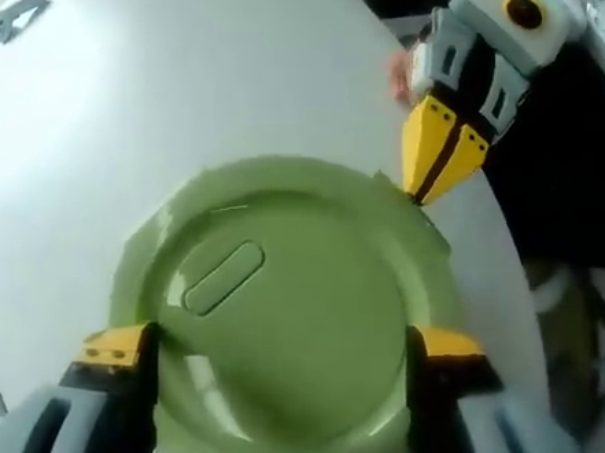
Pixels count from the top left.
Prompt: Compare the depth of the point at (109, 407) and the point at (91, 276); which is closer to the camera?
Response: point at (109, 407)

Prompt: Camera distance of the point at (93, 260) in mm? Digits only.
Response: 187

Prompt: How much distance separates the camera from the point at (291, 126) in mm? Digits only.
Response: 213

Prompt: please estimate depth for the point at (253, 335)
Answer in mm. Digits only.
Response: 123

